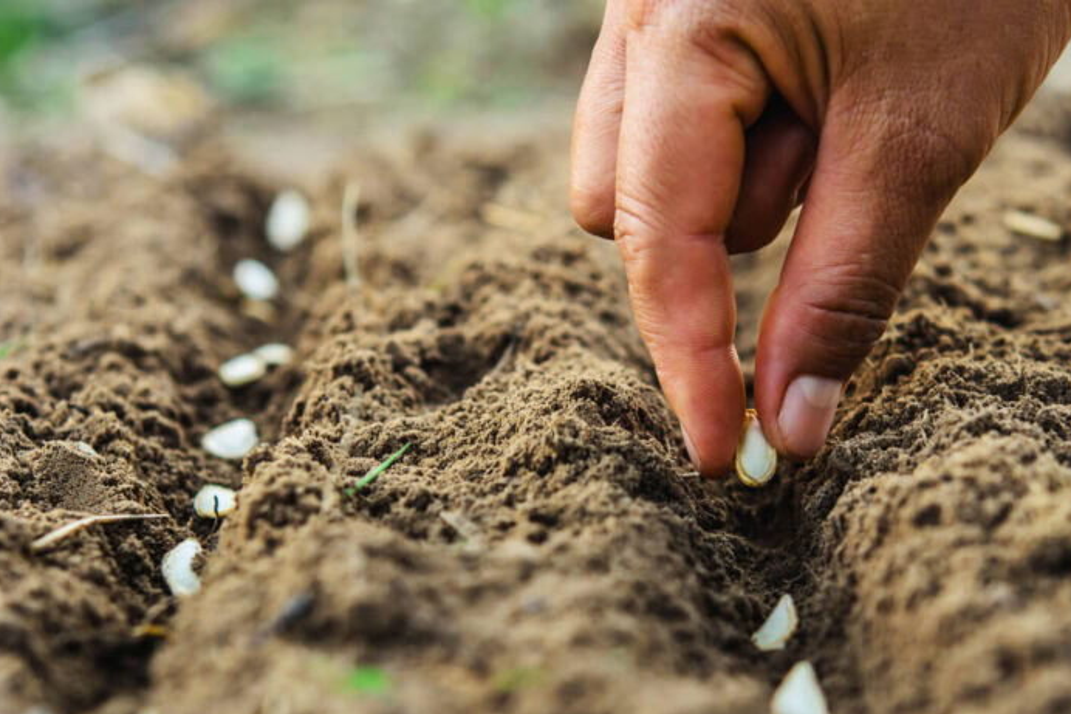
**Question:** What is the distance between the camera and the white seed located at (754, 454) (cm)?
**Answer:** 24.0 cm

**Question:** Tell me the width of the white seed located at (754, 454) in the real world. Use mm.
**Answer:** 8 mm

